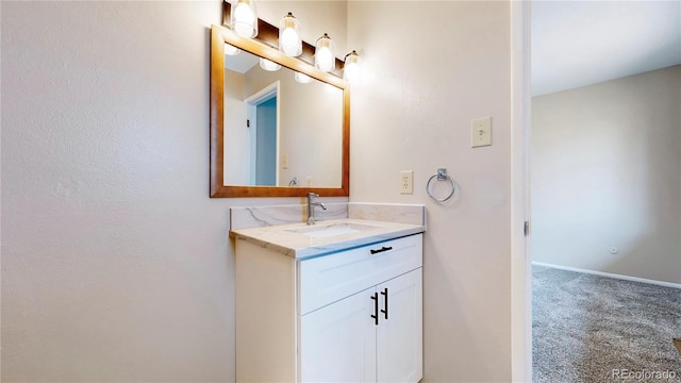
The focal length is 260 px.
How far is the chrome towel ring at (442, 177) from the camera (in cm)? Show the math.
Edge pixels: (431, 175), (450, 199)
Real span ~ 14.0 cm
Span in pixels = sqrt((450 - 431)**2 + (199 - 175)**2) = 31 px
Depth = focal length * real span / span in pixels = 260 * 14.0 / 31 = 117.4 cm
